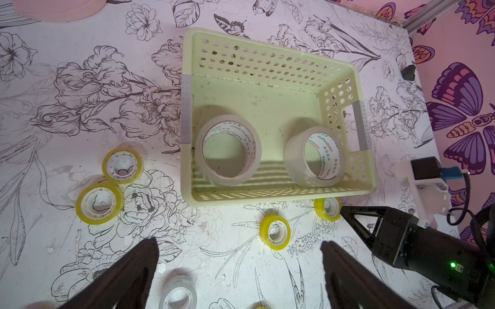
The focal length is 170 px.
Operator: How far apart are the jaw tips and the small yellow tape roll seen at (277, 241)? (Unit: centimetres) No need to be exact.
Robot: 21
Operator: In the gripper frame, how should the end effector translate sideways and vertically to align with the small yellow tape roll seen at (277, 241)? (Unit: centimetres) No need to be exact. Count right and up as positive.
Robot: (6, -16)
